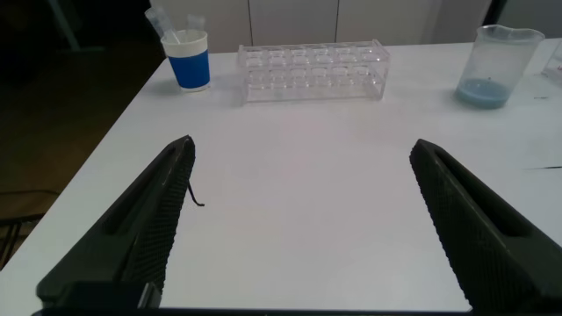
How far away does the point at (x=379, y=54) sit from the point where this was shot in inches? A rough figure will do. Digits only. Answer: 17
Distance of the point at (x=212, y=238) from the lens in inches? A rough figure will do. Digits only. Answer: 11
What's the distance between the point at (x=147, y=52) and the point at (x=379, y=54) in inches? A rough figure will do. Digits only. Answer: 114
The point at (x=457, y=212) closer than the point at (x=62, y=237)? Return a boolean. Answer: True
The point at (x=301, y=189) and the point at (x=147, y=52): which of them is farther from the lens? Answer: point at (x=147, y=52)
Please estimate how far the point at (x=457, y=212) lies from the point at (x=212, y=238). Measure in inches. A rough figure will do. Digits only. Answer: 9
